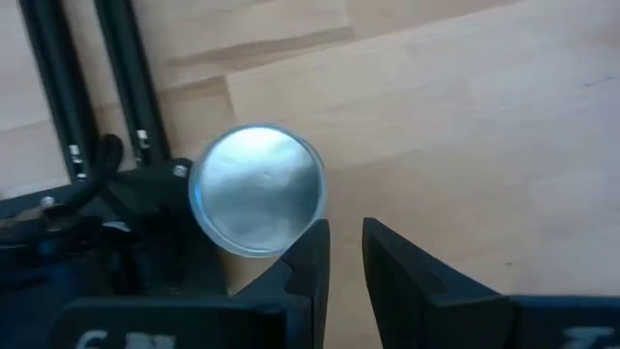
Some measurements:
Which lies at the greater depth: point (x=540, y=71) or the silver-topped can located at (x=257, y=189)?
Point (x=540, y=71).

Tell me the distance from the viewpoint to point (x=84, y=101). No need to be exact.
Approximately 10in.

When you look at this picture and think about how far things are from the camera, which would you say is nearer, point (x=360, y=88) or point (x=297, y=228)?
Point (x=297, y=228).

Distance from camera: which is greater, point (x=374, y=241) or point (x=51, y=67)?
Point (x=51, y=67).

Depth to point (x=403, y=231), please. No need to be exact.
Approximately 10in.

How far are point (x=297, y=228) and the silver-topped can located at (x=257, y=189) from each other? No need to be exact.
Approximately 1in.

